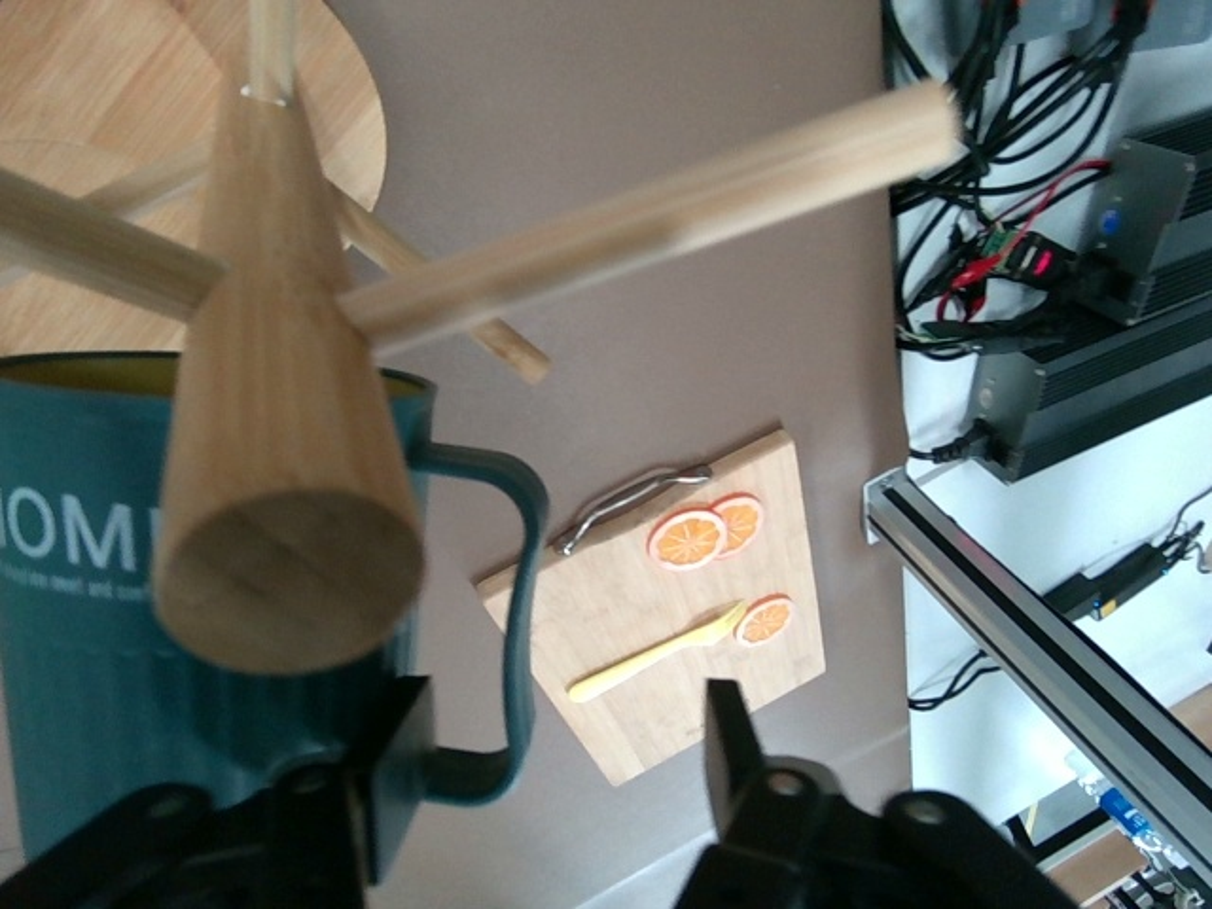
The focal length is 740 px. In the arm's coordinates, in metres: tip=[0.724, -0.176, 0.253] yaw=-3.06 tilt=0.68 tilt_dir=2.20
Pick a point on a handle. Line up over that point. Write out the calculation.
Handle: pixel (461, 777)
Going straight down, the gripper lands at: (382, 297)
Offset right in the image ≈ -0.024 m (measured in the arm's xy plane; from this camera angle, the point appears right of the landing spot)
Offset up in the image ≈ 0.006 m (measured in the arm's xy plane; from this camera angle, the point appears below the landing spot)
Image right, in the arm's axes = (cos(yaw), sin(yaw)) = (cos(-3.06), sin(-3.06)) = (-0.997, -0.082)
Image up, in the arm's axes = (-sin(yaw), cos(yaw)) = (0.082, -0.997)
Move = offset right × image right + offset up × image up = -0.024 × (-0.997, -0.082) + 0.006 × (0.082, -0.997) = (0.024, -0.004) m
Goal = tip + move = (0.724, -0.176) + (0.024, -0.004) = (0.748, -0.180) m
Length of the move = √(0.024² + (-0.004)²) = 0.024 m
Lined up before moving (within 0.02 m)? 0.024 ≥ 0.02, so no
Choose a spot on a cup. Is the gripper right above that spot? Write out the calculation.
Cup: pixel (116, 714)
Going straight down, the gripper lands at: (382, 297)
Offset right in the image ≈ -0.072 m
Offset up in the image ≈ 0.047 m (measured in the arm's xy plane; from this camera angle, the point appears below the landing spot)
Image right, in the arm's axes = (cos(yaw), sin(yaw)) = (cos(-3.06), sin(-3.06)) = (-0.997, -0.082)
Image up, in the arm's axes = (-sin(yaw), cos(yaw)) = (0.082, -0.997)
Move = offset right × image right + offset up × image up = -0.072 × (-0.997, -0.082) + 0.047 × (0.082, -0.997) = (0.076, -0.041) m
Goal = tip + move = (0.724, -0.176) + (0.076, -0.041) = (0.800, -0.217) m
Length of the move = √(0.076² + (-0.041)²) = 0.086 m
Lined up (within 0.02 m)? 0.086 ≥ 0.02, so no
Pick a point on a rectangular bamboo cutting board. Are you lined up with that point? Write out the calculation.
Rectangular bamboo cutting board: pixel (608, 601)
Going straight down, the gripper lands at: (382, 297)
Offset right in the image ≈ 0.109 m
Offset up in the image ≈ -0.252 m
Image right, in the arm's axes = (cos(yaw), sin(yaw)) = (cos(-3.06), sin(-3.06)) = (-0.997, -0.082)
Image up, in the arm's axes = (-sin(yaw), cos(yaw)) = (0.082, -0.997)
Move = offset right × image right + offset up × image up = 0.109 × (-0.997, -0.082) + (-0.252) × (0.082, -0.997) = (-0.129, 0.242) m
Goal = tip + move = (0.724, -0.176) + (-0.129, 0.242) = (0.595, 0.066) m
Length of the move = √((-0.129)² + 0.242²) = 0.274 m
Lined up (within 0.02 m)? 0.274 ≥ 0.02, so no
